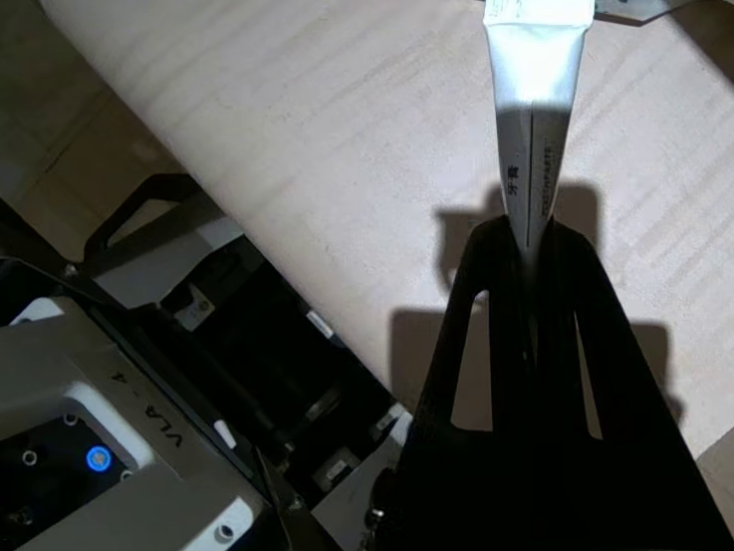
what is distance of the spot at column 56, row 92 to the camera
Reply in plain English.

Around 122.2 centimetres.

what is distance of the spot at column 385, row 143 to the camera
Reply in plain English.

Around 28.4 centimetres.

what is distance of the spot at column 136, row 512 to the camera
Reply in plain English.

Around 34.5 centimetres.

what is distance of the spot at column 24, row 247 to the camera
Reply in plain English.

Around 45.7 centimetres.

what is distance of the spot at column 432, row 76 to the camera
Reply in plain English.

Around 27.7 centimetres.

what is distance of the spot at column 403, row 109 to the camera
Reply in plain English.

Around 28.1 centimetres.

